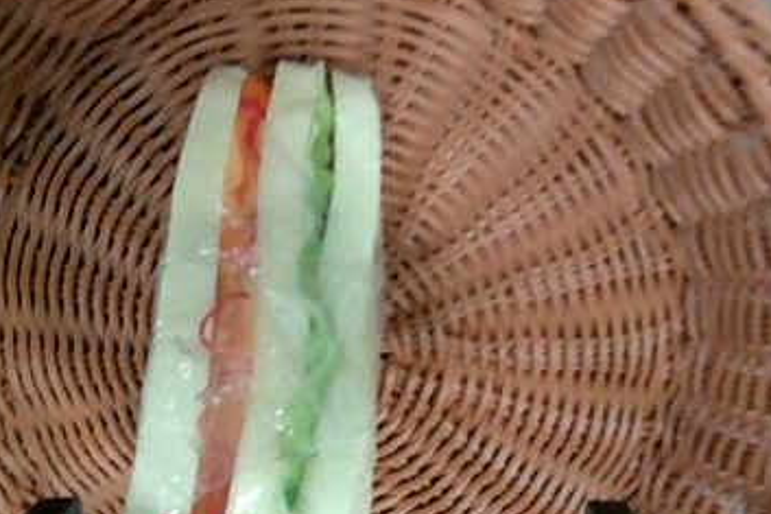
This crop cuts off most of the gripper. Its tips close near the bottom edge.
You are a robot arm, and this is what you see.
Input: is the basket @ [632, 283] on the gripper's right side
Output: yes
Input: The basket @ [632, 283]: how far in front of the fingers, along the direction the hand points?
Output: 9.4 centimeters
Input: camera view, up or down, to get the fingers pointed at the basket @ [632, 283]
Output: up
